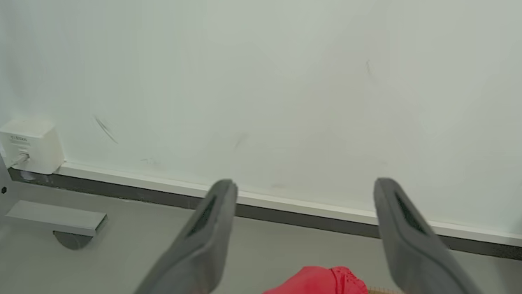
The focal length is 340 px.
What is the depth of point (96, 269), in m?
0.62
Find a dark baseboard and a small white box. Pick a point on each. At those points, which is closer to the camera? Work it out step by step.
Dark baseboard: at (87, 186), depth ≈ 74.7 cm
Small white box: at (28, 135), depth ≈ 63.6 cm
Comparison: 63.6 < 74.7
Closer to the camera: small white box
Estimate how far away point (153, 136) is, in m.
0.67
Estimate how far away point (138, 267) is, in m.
0.63
